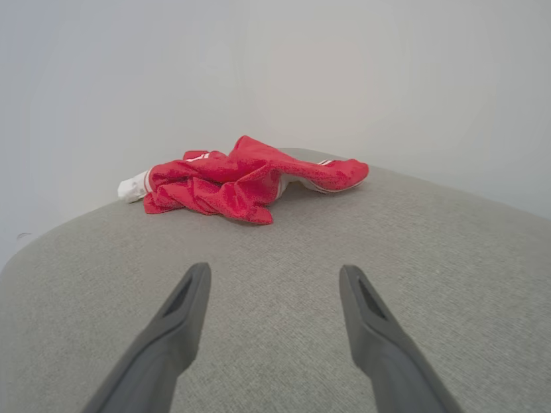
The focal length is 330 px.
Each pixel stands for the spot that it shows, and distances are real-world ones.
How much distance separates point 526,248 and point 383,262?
125mm

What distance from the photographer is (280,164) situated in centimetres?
34.8

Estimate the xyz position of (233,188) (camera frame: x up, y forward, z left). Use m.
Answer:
(0.020, 0.375, 0.048)

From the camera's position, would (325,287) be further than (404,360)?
Yes

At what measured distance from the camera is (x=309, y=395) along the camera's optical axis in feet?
0.61

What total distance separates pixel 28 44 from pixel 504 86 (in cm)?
99.5

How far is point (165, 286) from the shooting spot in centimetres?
29.7

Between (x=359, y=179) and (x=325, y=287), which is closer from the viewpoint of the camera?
(x=325, y=287)

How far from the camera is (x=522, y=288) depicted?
23.5 cm

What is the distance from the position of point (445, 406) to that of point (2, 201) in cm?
108.7

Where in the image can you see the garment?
[238, 180]

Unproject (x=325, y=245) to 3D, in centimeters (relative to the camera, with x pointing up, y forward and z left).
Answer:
(-3.7, 31.2, -4.8)

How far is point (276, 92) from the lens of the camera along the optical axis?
91.3 centimetres

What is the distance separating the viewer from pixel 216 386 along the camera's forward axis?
20.4 cm

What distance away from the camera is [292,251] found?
0.31 metres

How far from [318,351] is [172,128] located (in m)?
0.96

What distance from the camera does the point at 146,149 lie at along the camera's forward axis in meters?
1.01
